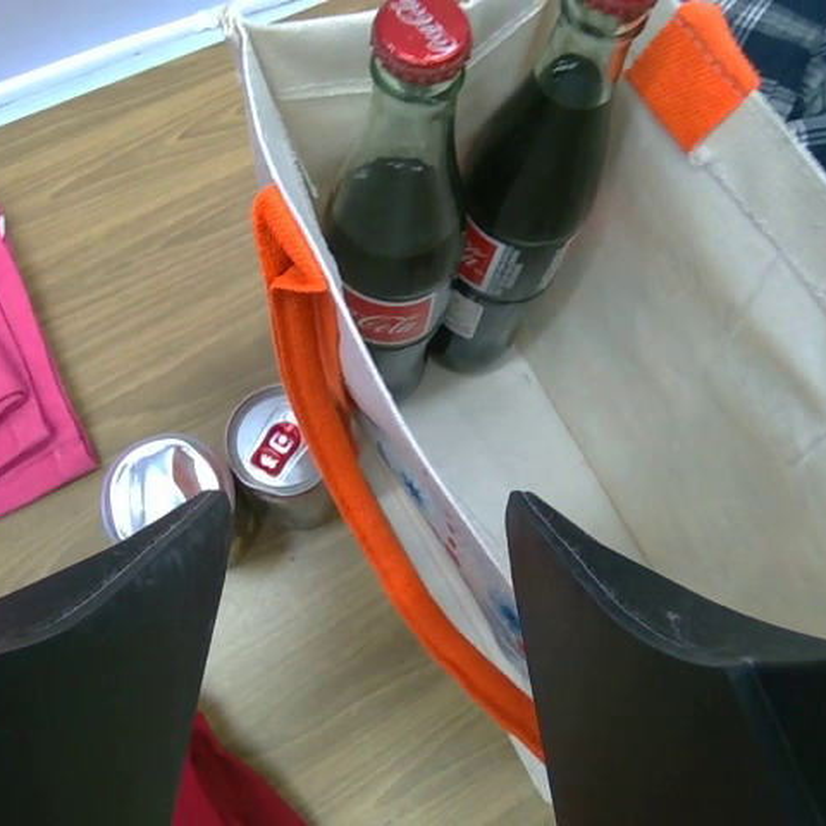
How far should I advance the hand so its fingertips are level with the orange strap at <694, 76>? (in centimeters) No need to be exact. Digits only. 16
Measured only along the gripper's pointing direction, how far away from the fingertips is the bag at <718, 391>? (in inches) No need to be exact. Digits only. 5
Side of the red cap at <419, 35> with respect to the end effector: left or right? right
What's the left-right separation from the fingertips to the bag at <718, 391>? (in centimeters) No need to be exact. 15 right
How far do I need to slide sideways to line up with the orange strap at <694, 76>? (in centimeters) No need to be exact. 11 right
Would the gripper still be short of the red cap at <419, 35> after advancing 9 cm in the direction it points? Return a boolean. True
